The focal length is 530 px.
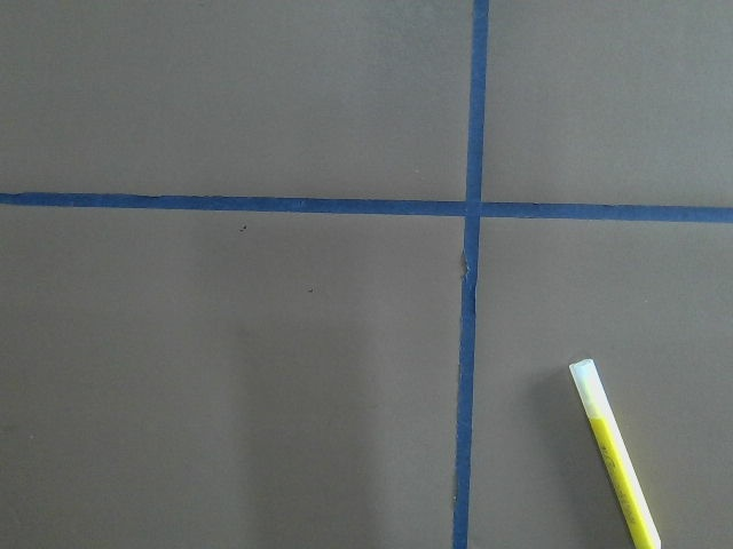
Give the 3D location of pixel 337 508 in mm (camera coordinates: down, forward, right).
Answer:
(165, 371, -21)

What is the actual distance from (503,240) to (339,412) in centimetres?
16.4

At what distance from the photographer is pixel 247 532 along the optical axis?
0.376 meters

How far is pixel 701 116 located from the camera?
0.346m

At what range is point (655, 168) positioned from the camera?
0.349m

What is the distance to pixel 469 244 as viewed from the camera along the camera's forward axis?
1.183ft

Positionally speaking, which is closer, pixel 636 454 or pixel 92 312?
pixel 636 454

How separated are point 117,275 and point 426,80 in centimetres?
25.9

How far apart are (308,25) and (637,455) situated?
1.208 ft

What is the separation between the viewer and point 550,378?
0.357m

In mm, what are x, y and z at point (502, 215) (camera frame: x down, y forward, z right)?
(-39, 358, 91)

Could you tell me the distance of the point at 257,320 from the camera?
374 millimetres

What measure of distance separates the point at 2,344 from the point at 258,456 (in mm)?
208

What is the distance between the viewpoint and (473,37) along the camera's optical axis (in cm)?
35.8

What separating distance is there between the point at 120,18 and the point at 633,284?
403mm

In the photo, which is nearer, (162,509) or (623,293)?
(623,293)

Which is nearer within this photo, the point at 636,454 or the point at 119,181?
the point at 636,454

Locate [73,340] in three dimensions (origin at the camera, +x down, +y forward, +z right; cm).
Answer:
(4.9, 38.6, -21.4)

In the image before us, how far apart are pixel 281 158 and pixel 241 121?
3.9cm

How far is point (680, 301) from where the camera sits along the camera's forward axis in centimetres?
34.9

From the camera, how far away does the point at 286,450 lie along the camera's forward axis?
373 mm
